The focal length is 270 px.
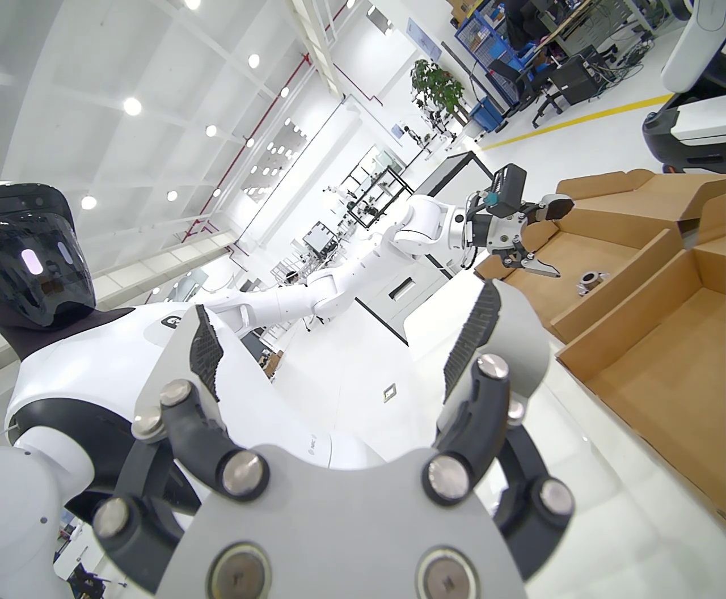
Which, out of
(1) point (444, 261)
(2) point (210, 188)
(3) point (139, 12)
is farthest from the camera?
(2) point (210, 188)

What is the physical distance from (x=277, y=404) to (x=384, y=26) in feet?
21.824

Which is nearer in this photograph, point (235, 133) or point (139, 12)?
point (139, 12)

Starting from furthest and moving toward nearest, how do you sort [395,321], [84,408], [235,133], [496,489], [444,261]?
[235,133] → [395,321] → [444,261] → [496,489] → [84,408]

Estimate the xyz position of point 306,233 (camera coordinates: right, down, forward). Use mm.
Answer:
(-869, -1178, 5582)

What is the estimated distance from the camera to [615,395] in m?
0.316

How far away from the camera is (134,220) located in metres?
4.509

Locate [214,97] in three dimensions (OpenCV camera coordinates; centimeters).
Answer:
(-206.6, -301.2, 409.2)

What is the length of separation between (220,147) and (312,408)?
185.78 inches

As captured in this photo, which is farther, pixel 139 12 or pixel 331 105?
pixel 331 105

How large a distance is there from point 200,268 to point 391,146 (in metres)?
4.704

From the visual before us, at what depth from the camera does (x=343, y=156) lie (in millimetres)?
5471

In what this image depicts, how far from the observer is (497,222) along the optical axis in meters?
0.435

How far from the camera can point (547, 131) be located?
9.695 feet

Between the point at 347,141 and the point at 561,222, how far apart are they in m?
5.640

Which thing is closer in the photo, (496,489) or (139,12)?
(496,489)

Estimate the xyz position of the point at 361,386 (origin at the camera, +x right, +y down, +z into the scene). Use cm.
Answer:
(11.5, 86.0, 248.2)

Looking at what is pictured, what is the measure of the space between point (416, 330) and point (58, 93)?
411.6 centimetres

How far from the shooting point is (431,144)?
16.291 feet

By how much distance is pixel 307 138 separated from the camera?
5.495 m

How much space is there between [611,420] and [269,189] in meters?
6.182

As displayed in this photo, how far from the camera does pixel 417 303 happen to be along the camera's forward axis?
3.800 feet

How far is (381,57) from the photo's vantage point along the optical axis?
495.8 cm
